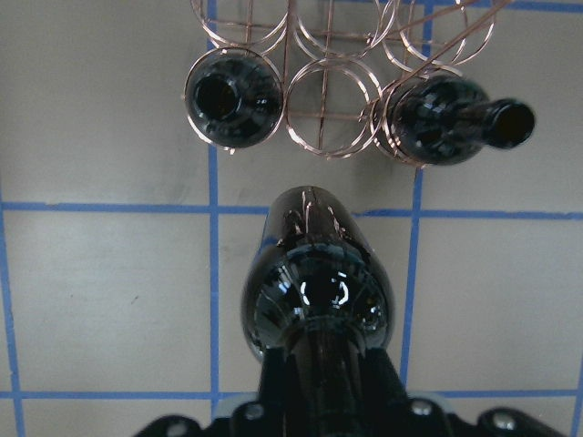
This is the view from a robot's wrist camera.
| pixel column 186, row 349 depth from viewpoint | 517 mm |
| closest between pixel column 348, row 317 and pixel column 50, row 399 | pixel column 348, row 317 |
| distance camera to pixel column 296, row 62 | 463 mm |
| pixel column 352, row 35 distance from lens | 459 mm |
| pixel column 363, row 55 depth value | 462 mm |
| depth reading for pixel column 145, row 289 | 501 mm |
